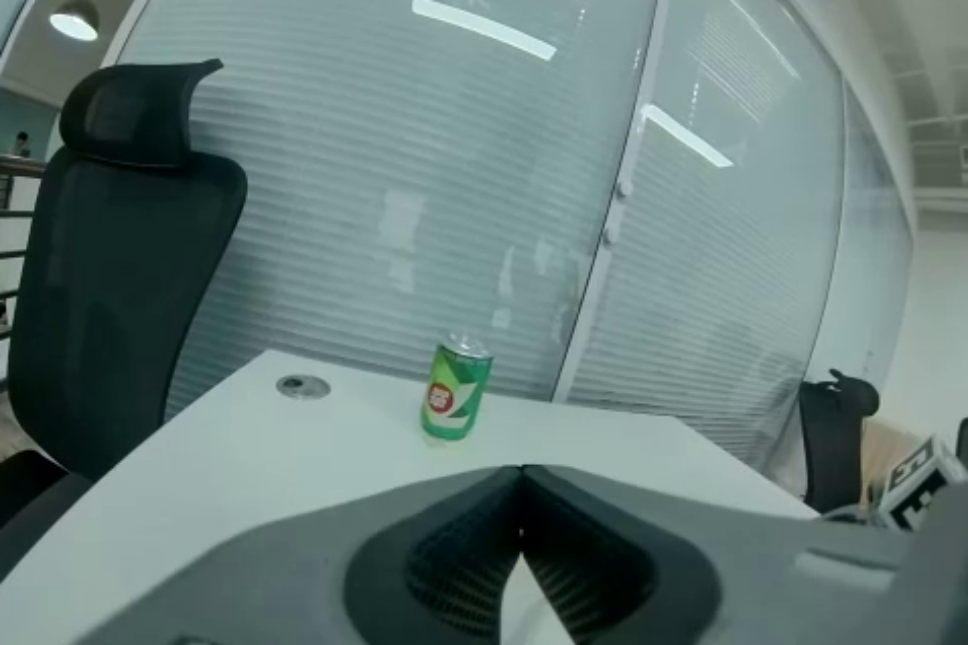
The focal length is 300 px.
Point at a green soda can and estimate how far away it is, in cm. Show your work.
Position in the image: (459, 386)
Opposite edges: (429, 382), (482, 395)
Size in pixels = sqrt((482 - 429)^2 + (395 - 382)^2) = 55 px
Actual size ≈ 6.0 cm
Distance = focal length * actual size / size in pixels = 300 * 6.0 / 55 = 32.7 cm
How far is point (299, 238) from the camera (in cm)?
42.0
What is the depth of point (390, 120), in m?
0.42
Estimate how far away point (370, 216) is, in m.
0.45
